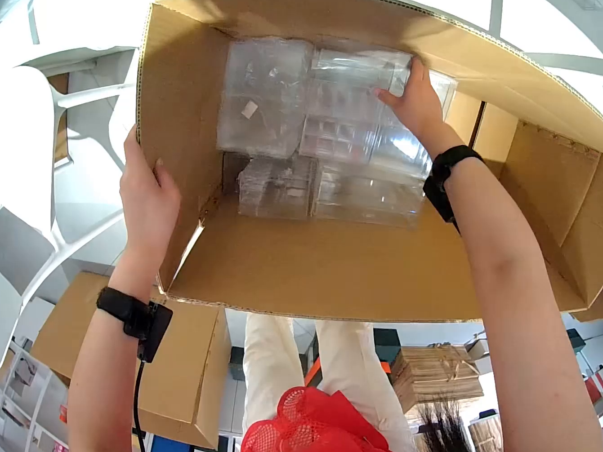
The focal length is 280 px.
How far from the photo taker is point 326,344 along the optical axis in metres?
0.510

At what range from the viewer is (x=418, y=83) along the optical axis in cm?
34.4

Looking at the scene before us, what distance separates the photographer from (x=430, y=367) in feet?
3.363

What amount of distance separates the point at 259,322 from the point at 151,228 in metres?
0.520

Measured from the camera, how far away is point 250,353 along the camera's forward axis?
0.596 meters

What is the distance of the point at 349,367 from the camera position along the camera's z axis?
1.397 ft

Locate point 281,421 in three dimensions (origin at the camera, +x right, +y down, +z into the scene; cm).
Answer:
(-4.9, 33.0, 38.5)

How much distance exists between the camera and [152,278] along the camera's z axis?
0.248m

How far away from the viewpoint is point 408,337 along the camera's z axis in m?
1.163

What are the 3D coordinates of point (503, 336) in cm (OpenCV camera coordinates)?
(15.0, 8.3, 15.5)

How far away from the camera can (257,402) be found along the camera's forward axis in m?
0.466

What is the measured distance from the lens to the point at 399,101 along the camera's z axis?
1.159 feet

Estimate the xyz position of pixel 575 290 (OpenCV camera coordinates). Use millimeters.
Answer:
(618, 141, 383)

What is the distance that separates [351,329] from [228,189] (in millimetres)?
377

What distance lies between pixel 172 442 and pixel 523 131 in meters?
1.713
